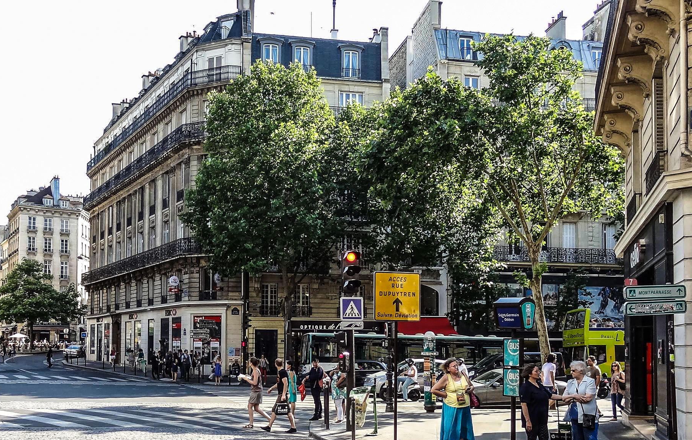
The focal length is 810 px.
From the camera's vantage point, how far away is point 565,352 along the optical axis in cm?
4235

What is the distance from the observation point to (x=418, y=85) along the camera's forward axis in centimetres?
2521

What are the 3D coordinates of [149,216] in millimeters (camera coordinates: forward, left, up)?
(54704, 13237, 248)

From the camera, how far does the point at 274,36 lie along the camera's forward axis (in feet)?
170

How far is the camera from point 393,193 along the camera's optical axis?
26.9m

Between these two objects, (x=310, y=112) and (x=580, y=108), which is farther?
(x=310, y=112)

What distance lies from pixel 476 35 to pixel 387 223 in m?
19.3

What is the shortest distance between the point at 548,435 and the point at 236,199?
28.0 m

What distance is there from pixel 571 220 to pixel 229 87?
73.3ft

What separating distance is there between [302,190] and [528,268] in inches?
681

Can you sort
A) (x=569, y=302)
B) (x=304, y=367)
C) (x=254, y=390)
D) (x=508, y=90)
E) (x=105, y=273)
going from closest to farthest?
1. (x=254, y=390)
2. (x=508, y=90)
3. (x=304, y=367)
4. (x=569, y=302)
5. (x=105, y=273)

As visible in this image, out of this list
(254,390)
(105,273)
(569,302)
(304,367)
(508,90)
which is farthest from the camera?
(105,273)

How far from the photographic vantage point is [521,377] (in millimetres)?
12382

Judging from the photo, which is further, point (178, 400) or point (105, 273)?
point (105, 273)

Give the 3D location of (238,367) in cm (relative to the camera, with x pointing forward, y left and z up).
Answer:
(4122, 549, -758)

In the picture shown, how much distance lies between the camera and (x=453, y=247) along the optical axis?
127 feet

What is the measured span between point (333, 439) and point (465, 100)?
13109 millimetres

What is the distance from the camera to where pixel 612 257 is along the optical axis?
159 ft

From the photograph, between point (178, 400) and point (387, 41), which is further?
point (387, 41)

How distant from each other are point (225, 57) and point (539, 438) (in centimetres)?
4160

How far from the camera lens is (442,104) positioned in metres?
24.8

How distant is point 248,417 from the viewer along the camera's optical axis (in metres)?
19.1

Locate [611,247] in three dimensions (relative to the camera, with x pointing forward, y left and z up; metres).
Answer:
(48.83, -16.22, -1.65)
